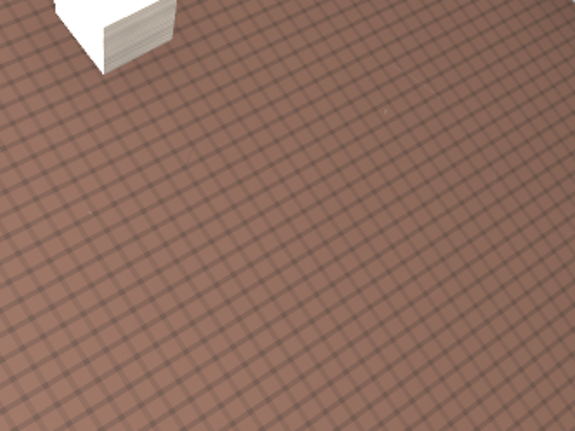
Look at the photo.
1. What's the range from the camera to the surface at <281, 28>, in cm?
That's 47.0 cm.
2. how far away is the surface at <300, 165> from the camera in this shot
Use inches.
Its depth is about 17.3 in.
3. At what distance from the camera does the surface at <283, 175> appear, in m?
I'd estimate 0.436 m.
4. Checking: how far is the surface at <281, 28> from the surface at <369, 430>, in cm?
roughly 23.1 cm
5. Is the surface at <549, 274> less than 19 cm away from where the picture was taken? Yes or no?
no
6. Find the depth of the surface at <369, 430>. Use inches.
It's about 15.5 in away.
